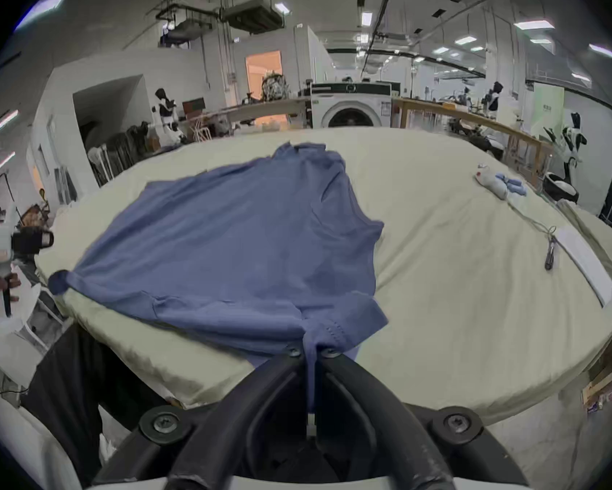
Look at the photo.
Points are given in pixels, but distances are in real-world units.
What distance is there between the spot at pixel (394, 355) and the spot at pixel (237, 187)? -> Around 42.6 centimeters, point to point.
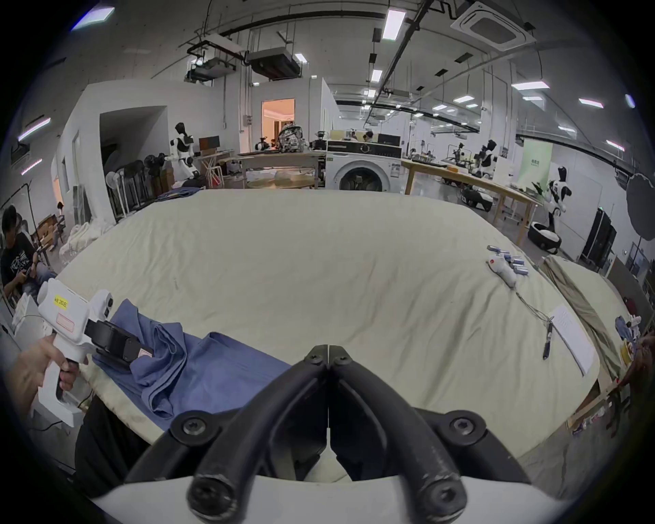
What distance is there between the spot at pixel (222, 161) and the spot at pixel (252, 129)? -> Around 160.0 centimeters, point to point.
